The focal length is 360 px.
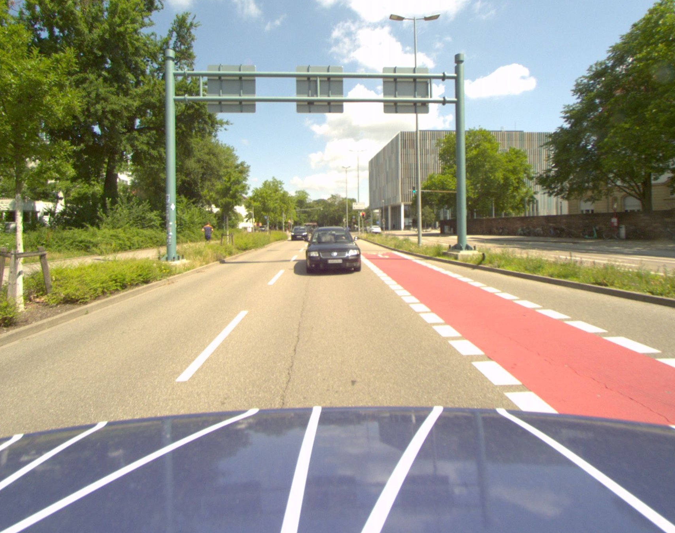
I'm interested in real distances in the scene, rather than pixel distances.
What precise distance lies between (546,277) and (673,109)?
2251 cm

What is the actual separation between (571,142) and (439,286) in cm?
2721

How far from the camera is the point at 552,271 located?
1017 centimetres

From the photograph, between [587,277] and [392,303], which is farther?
[587,277]

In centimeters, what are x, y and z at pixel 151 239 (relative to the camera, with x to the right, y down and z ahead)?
(-1181, -169, 2188)

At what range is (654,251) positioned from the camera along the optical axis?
21.8m

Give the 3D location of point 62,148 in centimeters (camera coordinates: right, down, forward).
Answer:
(-530, -226, 637)

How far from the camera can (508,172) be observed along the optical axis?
47.9 metres

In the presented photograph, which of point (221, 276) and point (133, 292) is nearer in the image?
point (133, 292)

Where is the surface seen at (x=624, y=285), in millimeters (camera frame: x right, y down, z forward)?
(5565, 337, 7419)

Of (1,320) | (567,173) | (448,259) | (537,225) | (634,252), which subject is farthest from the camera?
(537,225)

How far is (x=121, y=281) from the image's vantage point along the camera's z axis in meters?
8.24

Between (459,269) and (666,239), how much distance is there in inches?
1005

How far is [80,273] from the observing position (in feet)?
25.9

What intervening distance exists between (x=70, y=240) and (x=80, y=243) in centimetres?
52

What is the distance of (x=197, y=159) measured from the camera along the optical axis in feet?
110

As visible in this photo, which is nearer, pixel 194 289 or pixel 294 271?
pixel 194 289

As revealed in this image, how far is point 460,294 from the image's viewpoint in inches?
321

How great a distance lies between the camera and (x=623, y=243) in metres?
26.3

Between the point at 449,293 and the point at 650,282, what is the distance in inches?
164

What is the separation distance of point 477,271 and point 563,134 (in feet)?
83.3

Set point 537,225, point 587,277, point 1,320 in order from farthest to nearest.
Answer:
point 537,225
point 587,277
point 1,320

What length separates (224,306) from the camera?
7631 mm
